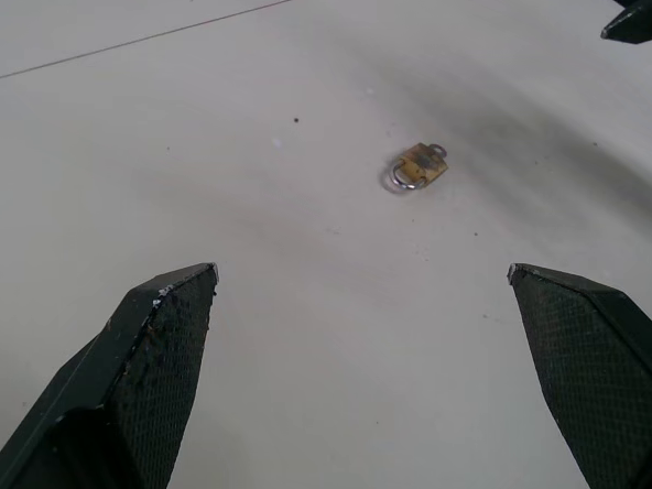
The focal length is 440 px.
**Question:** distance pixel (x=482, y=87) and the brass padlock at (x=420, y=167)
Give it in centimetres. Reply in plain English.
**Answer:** Taking depth into account, pixel (x=482, y=87) and the brass padlock at (x=420, y=167) are 11.8 cm apart.

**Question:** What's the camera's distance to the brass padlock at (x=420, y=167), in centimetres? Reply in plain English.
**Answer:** From the lens, the brass padlock at (x=420, y=167) is about 23.9 cm away.

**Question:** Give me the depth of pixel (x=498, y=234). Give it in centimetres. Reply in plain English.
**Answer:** The z-distance from the camera to pixel (x=498, y=234) is 23.5 cm.

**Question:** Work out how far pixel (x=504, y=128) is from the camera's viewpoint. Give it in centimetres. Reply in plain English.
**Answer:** From where the picture was taken, pixel (x=504, y=128) is about 29.1 cm away.

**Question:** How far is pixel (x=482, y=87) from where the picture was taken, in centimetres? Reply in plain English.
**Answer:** From the viewpoint of this photo, pixel (x=482, y=87) is 31.1 cm away.

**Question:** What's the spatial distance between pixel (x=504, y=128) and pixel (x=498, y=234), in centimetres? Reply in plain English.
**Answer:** Pixel (x=504, y=128) and pixel (x=498, y=234) are 9.5 cm apart.

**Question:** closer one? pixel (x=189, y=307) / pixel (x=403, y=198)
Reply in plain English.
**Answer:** Of pixel (x=189, y=307) and pixel (x=403, y=198), the lower depth value goes to pixel (x=189, y=307).

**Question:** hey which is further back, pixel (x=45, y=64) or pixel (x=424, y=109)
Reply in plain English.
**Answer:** When pixel (x=45, y=64) and pixel (x=424, y=109) are compared by camera distance, the farther is pixel (x=424, y=109).

